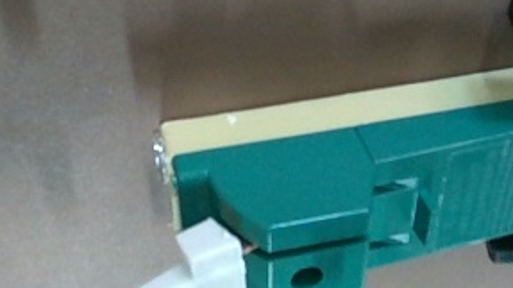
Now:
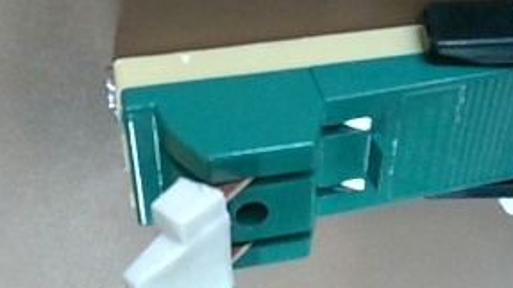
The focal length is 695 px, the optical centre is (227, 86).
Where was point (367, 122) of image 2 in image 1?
[415, 180]
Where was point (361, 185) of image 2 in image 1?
[407, 238]
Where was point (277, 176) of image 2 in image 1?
[333, 242]
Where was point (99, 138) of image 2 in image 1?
[144, 196]
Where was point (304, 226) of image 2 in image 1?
[357, 286]
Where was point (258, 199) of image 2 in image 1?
[313, 264]
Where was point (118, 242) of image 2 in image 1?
out of view
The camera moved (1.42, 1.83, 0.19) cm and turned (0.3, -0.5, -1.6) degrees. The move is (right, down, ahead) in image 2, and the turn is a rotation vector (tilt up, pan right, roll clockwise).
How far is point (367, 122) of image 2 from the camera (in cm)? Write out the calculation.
Same point in image 1: (415, 180)
Lens distortion: small
Corrected for the turn = (415, 180) rotated by (-0.3, 0.5, 1.6) degrees = (419, 189)
Parallax in y = 189 - 122 = 67 px
Pixels from centre = 189 - 86 = 103 px
Depth = (focal length * move down - pixels from centre * move ahead) / parallax = (695 * 1.83 - 103 * 0.19) / 67 = (1271.85 - 19.57) / 67 = 1252.28 / 67 = 18.7 cm
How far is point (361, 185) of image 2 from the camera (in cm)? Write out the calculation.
Same point in image 1: (407, 238)
Lens distortion: small
Corrected for the turn = (407, 238) rotated by (-0.3, 0.5, 1.6) degrees = (409, 247)
Parallax in y = 247 - 185 = 62 px
Pixels from centre = 247 - 86 = 161 px
Depth = (focal length * move down - pixels from centre * move ahead) / parallax = (695 * 1.83 - 161 * 0.19) / 62 = (1271.85 - 30.59) / 62 = 1241.26 / 62 = 20.0 cm
